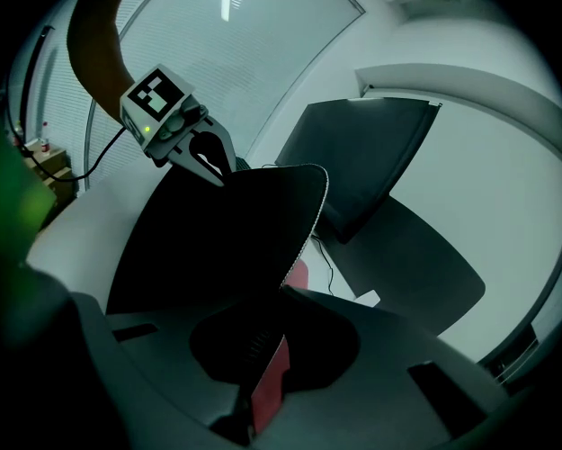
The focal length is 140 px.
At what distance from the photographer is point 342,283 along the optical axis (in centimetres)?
33.9

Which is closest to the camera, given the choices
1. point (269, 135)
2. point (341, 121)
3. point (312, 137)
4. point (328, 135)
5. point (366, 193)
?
point (366, 193)

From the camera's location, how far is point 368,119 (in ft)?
0.840

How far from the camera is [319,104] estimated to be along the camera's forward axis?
0.453 m

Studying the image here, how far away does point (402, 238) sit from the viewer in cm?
25.3

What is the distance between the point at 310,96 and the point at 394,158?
79.2cm

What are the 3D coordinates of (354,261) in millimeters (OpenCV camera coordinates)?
(205, 102, 347)

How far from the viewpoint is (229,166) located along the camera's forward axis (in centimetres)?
20.1

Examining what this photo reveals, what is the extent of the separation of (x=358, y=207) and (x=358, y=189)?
0.042 metres

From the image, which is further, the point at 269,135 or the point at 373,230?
the point at 269,135

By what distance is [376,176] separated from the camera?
0.765 ft

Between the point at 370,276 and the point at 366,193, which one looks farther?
the point at 370,276

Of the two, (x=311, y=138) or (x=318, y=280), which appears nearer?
(x=318, y=280)

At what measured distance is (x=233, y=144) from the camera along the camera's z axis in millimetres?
713

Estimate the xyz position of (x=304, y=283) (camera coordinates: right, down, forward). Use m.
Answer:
(0.047, 0.116, 0.258)

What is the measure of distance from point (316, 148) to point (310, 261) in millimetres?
365

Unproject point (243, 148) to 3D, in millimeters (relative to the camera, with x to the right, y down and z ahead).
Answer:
(-231, -465, 752)

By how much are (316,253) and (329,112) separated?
0.490 meters

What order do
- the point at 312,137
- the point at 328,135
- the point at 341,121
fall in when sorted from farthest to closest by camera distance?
1. the point at 312,137
2. the point at 328,135
3. the point at 341,121

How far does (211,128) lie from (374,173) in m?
0.309

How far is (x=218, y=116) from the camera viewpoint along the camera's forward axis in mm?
587

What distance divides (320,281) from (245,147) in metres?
0.815

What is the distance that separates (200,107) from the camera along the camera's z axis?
0.138m
